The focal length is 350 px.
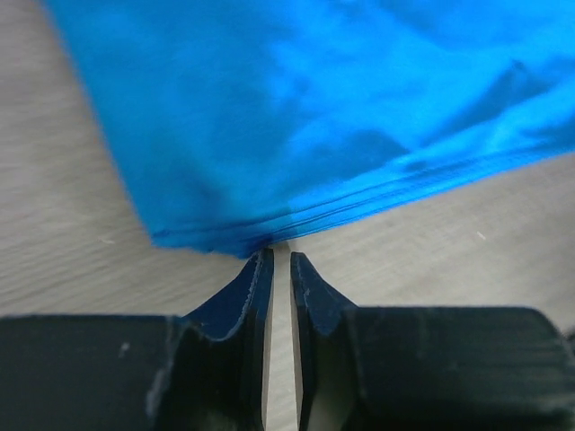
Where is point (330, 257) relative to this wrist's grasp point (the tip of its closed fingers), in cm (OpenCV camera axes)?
(2.3, 0.0, 1.4)

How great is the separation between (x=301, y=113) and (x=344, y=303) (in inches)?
2.95

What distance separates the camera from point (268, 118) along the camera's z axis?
0.423ft

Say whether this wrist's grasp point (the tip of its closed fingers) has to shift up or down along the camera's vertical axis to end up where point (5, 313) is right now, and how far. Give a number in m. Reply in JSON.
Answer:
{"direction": "down", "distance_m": 0.019}

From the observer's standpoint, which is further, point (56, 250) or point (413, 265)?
point (413, 265)

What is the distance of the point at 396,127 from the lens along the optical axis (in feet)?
0.47

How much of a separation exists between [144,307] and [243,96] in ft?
0.32

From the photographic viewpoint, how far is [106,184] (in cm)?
12.7

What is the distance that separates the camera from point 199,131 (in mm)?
124

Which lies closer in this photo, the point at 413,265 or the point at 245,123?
the point at 245,123

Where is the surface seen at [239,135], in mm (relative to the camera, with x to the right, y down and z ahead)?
(-18, -30, 128)

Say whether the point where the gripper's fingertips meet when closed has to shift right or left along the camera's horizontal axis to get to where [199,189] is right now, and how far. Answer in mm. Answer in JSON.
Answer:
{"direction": "left", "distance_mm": 29}

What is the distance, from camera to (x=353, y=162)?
142mm

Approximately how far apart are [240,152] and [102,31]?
0.185 feet

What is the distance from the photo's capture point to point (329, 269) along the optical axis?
0.17m

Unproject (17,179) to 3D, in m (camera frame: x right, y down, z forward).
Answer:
(-0.093, -0.013, 0.119)

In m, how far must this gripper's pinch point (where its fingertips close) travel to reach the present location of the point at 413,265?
0.07

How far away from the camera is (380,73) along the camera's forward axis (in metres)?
0.14

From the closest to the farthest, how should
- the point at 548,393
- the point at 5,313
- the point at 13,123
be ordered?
the point at 548,393 → the point at 13,123 → the point at 5,313

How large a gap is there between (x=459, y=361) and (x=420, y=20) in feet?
0.45

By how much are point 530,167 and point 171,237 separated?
0.565 feet

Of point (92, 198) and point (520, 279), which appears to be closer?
point (92, 198)

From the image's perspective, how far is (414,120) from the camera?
143mm

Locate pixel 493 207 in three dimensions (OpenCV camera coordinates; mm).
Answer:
(103, -5, 176)

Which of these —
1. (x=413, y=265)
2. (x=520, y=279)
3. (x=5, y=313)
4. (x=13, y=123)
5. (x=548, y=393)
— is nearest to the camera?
(x=548, y=393)

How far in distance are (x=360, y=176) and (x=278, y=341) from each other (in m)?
0.09

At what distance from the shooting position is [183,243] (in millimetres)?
136
